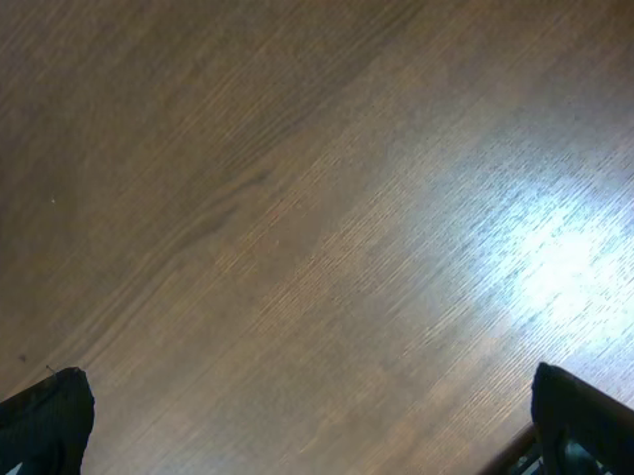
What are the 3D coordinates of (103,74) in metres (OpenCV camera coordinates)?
(-0.157, -0.120, 0.306)

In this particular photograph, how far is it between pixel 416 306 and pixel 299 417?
5.29 inches

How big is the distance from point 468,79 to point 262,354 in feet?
0.877

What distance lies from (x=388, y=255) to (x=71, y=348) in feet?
0.869

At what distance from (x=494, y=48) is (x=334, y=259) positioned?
200 millimetres

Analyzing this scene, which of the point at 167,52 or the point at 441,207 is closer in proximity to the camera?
the point at 167,52

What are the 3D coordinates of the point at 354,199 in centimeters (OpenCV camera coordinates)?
(2.9, -2.9, 33.4)

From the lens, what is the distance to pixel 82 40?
302 mm

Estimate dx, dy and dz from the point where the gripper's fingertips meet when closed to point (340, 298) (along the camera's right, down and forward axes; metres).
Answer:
(0.023, 0.015, 0.250)

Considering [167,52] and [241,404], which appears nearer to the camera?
[167,52]

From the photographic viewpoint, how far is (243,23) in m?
0.309

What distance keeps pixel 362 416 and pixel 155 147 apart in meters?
0.274

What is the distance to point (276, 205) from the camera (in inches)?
13.01

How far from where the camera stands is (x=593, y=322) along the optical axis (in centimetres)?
36.5

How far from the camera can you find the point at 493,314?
35.7cm

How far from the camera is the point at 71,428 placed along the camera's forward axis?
0.276 ft

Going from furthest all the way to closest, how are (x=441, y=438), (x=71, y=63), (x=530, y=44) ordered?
(x=441, y=438) > (x=530, y=44) > (x=71, y=63)

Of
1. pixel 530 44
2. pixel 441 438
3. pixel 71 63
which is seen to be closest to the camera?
pixel 71 63

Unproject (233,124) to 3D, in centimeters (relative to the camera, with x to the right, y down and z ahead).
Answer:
(-6.3, -8.5, 31.9)

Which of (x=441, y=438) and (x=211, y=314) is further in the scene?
(x=441, y=438)

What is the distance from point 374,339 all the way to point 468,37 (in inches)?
9.60

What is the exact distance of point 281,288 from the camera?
340 millimetres

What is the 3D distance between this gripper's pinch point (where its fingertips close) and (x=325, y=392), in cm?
27.8

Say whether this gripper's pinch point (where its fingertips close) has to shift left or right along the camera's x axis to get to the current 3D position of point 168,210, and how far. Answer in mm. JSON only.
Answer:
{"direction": "left", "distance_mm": 109}

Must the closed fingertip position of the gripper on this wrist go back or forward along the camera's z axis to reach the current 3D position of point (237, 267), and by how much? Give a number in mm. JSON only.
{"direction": "forward", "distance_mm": 240}

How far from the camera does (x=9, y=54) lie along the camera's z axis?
299mm

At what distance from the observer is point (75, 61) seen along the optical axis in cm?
30.3
